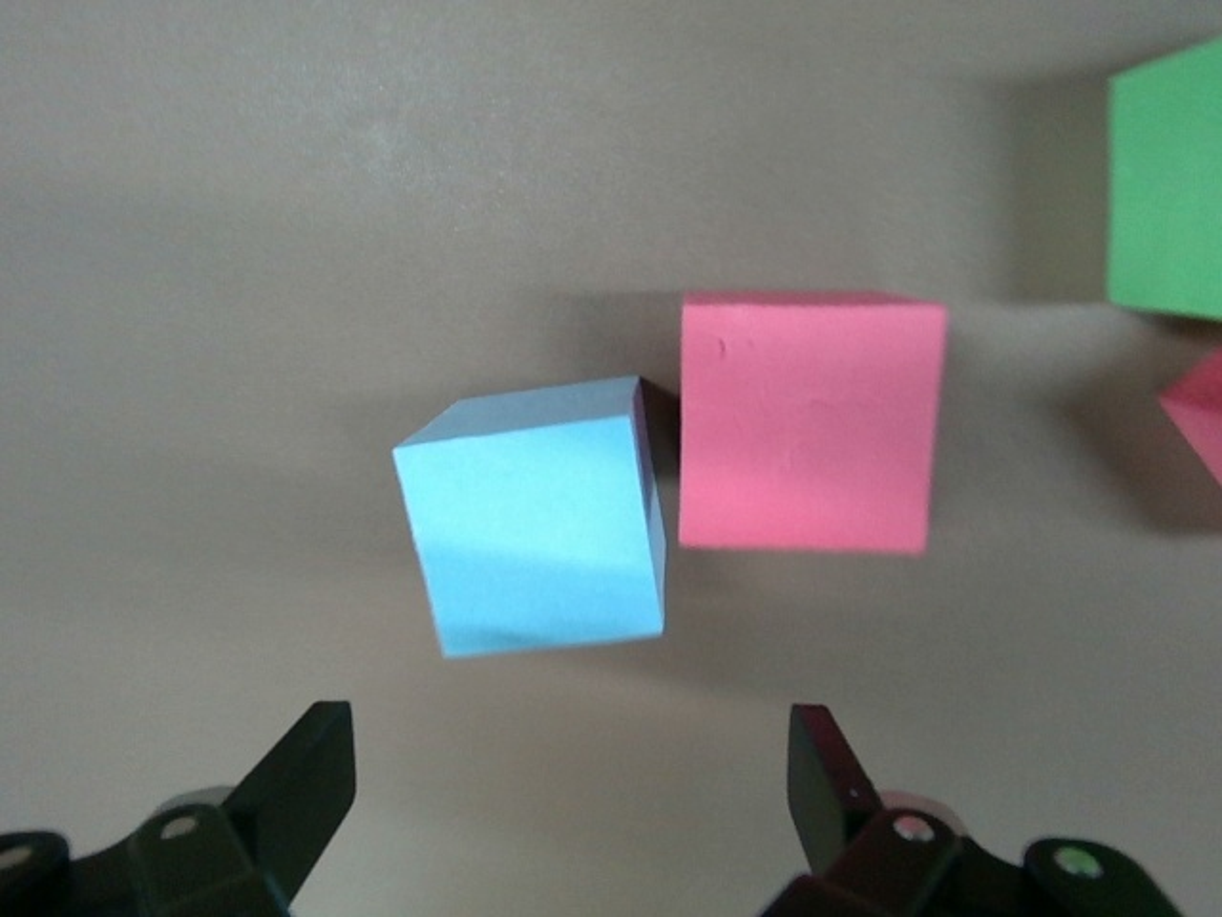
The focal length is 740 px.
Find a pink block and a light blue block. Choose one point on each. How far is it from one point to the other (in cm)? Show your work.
Pink block: pixel (808, 386), depth: about 17.1 cm
Light blue block: pixel (527, 486), depth: about 18.0 cm
Difference in the image plane: about 7.0 cm
Depth difference = 18.0 - 17.1 = 0.9 cm
Straight-line distance = sqrt(difference in the image plane^2 + depth difference^2) = sqrt(7.0^2 + 0.9^2) = 7.1 cm
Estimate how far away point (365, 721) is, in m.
0.272
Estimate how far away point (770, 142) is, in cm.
21.0
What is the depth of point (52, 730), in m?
0.282
